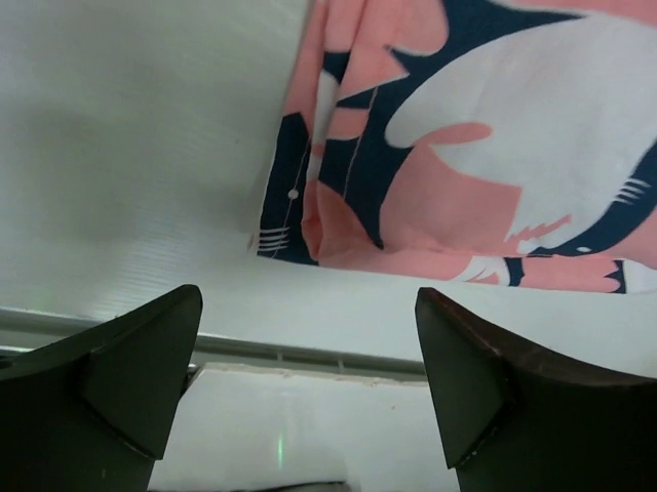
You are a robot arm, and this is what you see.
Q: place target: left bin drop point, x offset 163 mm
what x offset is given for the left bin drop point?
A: The x offset for the left bin drop point is 163 mm.
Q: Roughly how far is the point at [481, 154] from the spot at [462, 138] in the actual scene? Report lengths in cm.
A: 1.2 centimetres.
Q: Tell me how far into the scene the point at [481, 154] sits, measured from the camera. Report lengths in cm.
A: 15.1 centimetres.
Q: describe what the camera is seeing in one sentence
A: A folded piece of pink, navy and white patterned fabric lies on a pale surface, with two dark gripper fingers at the bottom of the view.
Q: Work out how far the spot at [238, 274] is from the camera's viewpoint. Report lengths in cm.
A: 19.4 centimetres.
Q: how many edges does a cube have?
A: A cube has 12 edges.
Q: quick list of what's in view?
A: patterned fabric, two dark gripper fingers, pale surface
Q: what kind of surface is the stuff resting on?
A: a smooth, pale, whitish surface
